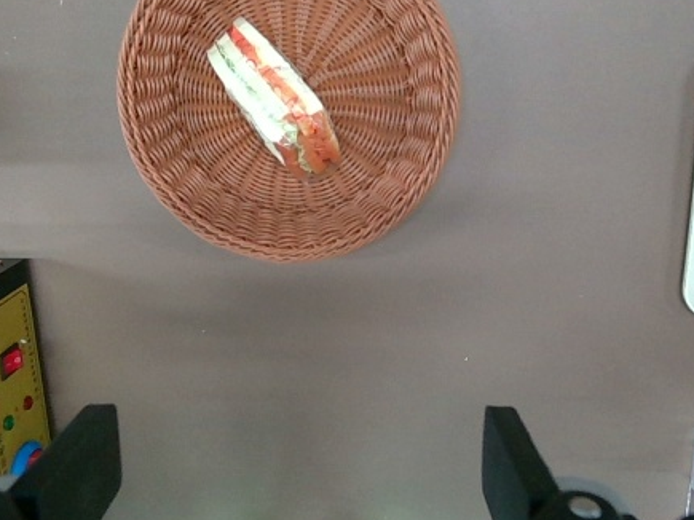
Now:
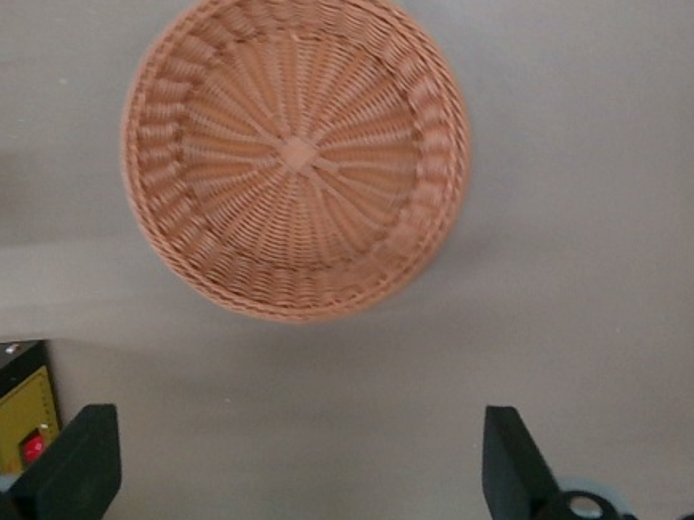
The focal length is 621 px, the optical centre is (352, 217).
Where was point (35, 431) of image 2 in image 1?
[15, 345]
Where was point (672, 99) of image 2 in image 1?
[659, 79]
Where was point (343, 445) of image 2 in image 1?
[311, 382]
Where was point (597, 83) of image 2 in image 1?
[589, 56]
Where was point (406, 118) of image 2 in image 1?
[400, 73]
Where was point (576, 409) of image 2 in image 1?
[534, 365]
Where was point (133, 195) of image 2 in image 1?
[126, 124]
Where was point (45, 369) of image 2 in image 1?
[27, 287]
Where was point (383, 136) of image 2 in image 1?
[377, 88]
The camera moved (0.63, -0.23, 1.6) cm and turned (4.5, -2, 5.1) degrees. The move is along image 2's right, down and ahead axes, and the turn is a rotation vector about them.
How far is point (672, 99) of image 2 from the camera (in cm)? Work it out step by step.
In image 1: (659, 79)
Lens distortion: small
With the camera's turn undone = (659, 79) rotated by (-4.5, 2, -5.1) degrees = (670, 100)
Shift in x = 670 - 672 = -2 px, too small to triangulate
Depth: about 55.8 cm
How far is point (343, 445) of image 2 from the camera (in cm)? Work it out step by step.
In image 1: (311, 382)
Lens distortion: small
With the camera's turn undone = (311, 382) rotated by (-4.5, 2, -5.1) degrees = (349, 437)
Shift in y = 437 - 445 = -8 px, too small to triangulate
Depth: about 62.4 cm
